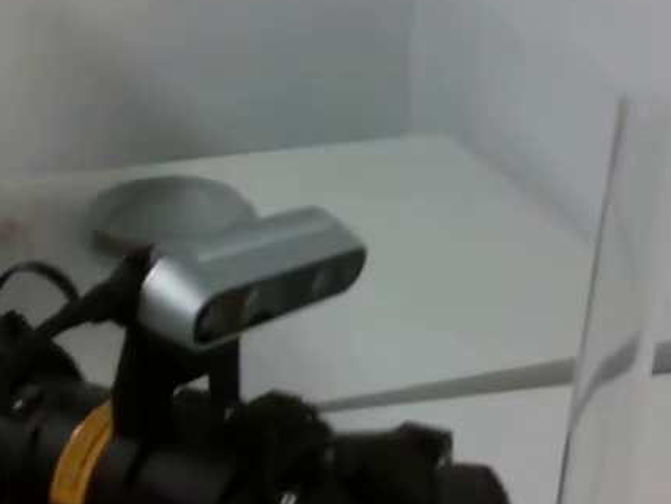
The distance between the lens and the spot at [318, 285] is 28.5 cm.
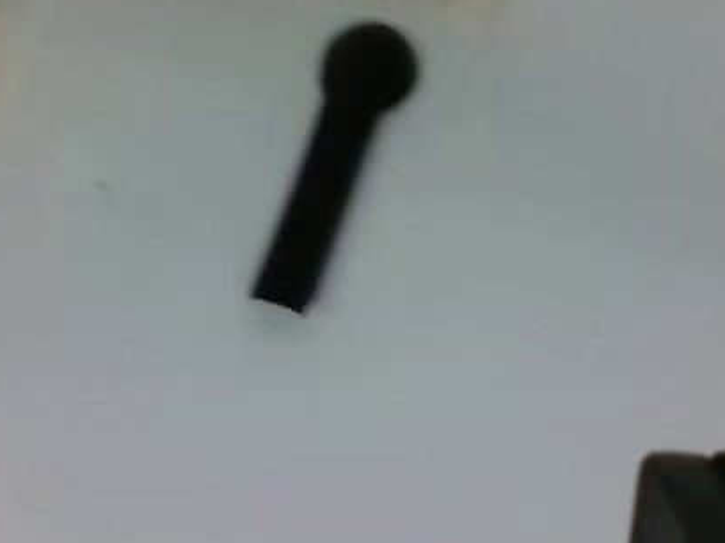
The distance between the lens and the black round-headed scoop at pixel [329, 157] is 42.1 cm.
